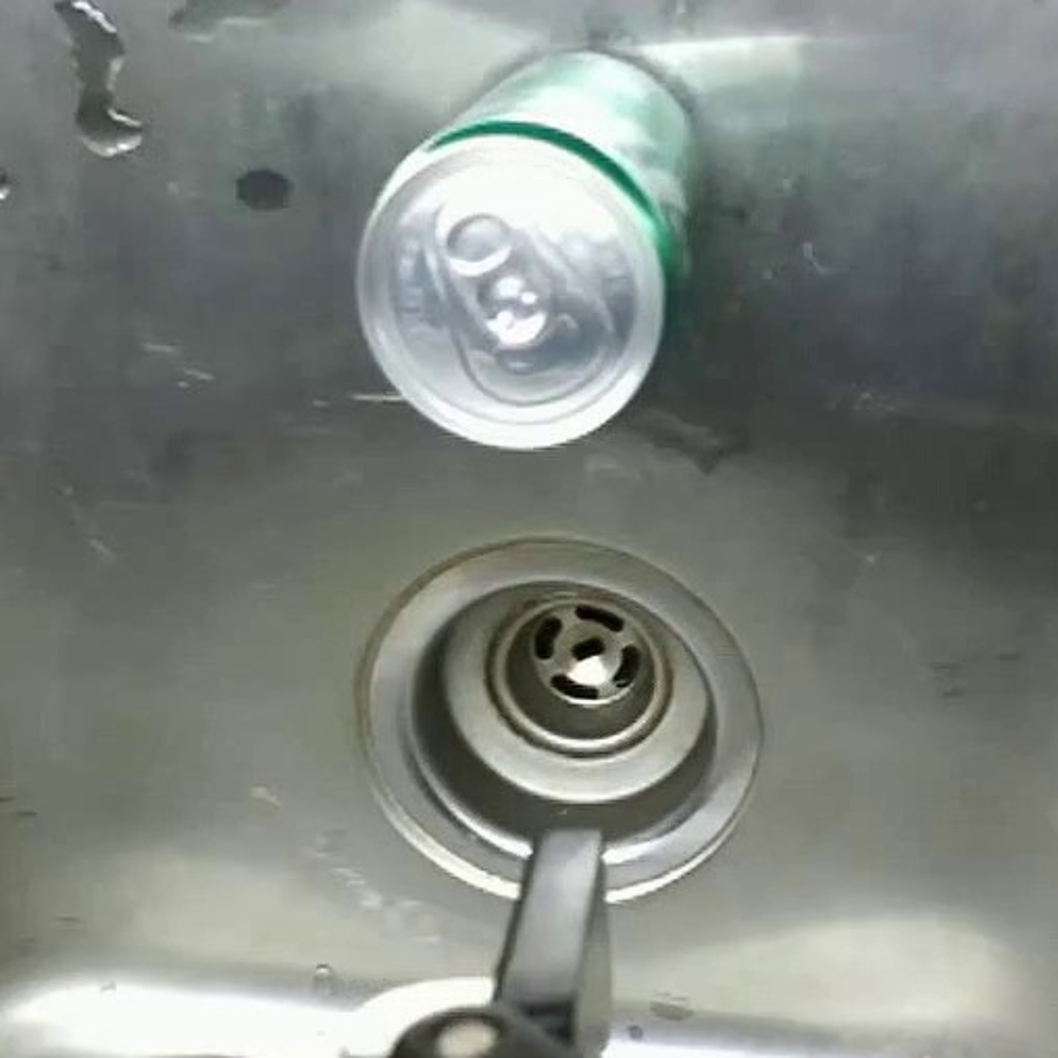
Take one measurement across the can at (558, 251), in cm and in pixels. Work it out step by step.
Physical span ≈ 5.2 cm
Opposite edges: (374, 206), (667, 279)
Span in the image = √((667 - 374)² + (279 - 206)²) = 302 px
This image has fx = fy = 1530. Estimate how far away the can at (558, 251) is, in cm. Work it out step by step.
Distance = focal length · physical span / span in the image = 1530 · 5.2 / 302 = 26.3 cm
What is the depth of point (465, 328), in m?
0.270
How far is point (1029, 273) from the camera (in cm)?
36.3
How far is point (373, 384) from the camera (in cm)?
38.6
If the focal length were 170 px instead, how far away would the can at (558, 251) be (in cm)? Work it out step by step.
Distance = focal length · physical span / span in the image = 170 · 5.2 / 302 = 2.9 cm
